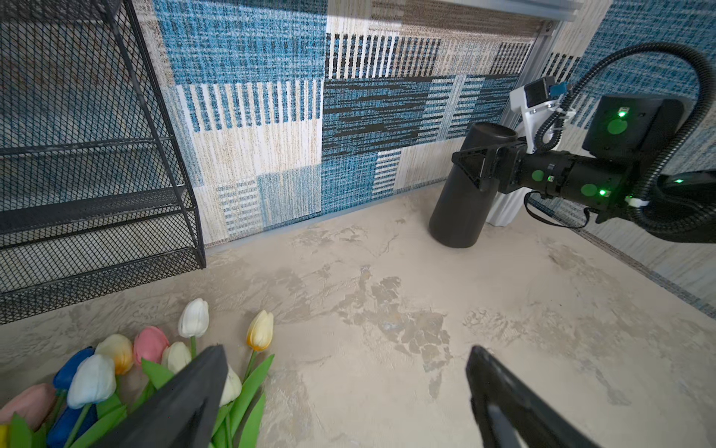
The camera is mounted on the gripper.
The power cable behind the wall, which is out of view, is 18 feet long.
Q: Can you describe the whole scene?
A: A pale, mottled surface stretches out in front of a woven backdrop in blue, white and dark tones. Colourful tulips lie at the lower left near a black mesh rack, and a black robot arm with green markings reaches in from the right towards a dark cylinder. Two dark, blurry gripper fingers show at the bottom edge.
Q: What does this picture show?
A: A robot arm is gripping or reaching for a dark cylinder on a pale tabletop, with tulips and a black mesh rack on the left.
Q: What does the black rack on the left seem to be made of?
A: It seems to be made of metal mesh.
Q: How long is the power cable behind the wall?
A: 18 feet
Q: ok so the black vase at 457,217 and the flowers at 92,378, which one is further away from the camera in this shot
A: the black vase
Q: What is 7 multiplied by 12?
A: 7 multiplied by 12 is 84.
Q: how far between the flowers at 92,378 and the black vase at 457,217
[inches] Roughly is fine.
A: approx. 21 in
